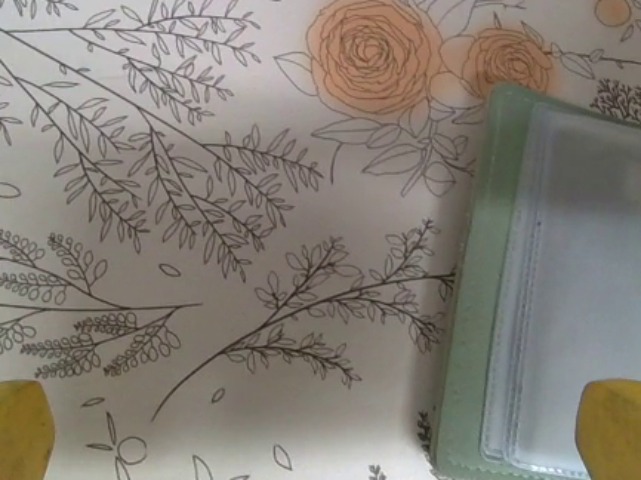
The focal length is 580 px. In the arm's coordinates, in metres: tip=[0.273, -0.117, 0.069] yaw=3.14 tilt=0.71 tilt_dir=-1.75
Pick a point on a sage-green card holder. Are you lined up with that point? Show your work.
Sage-green card holder: at (631, 249)
Spot straight below the gripper: (301, 380)
Error right in the image ≈ 0.091 m
Error up in the image ≈ 0.032 m
Image right, in the arm's axes = (cos(yaw), sin(yaw)) = (cos(3.14), sin(3.14)) = (-1.000, 0.002)
Image up, in the arm's axes = (-sin(yaw), cos(yaw)) = (-0.002, -1.000)
Move = error right × image right + error up × image up = 0.091 × (-1.000, 0.002) + 0.032 × (-0.002, -1.000) = (-0.091, -0.032) m
New position = tip + move = (0.273, -0.117) + (-0.091, -0.032) = (0.182, -0.149) m
Distance to move = √((-0.091)² + (-0.032)²) = 0.096 m
Lined up (within 0.02 m)? 0.096 ≥ 0.02, so no
